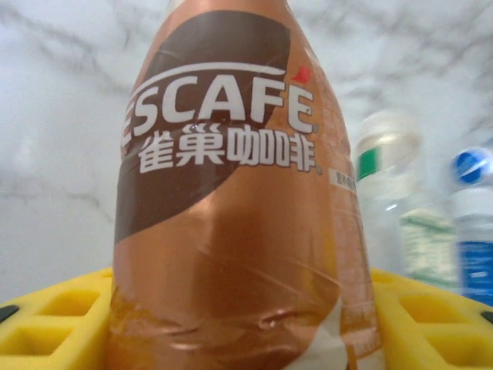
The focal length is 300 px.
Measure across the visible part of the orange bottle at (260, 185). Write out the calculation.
Real size ≈ 5.1 cm
Edges: (119, 185), (353, 185)
Apparent size = 353 - 119 = 234 px
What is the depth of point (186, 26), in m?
0.063
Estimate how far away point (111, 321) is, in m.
0.060
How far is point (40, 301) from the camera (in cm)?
6.7
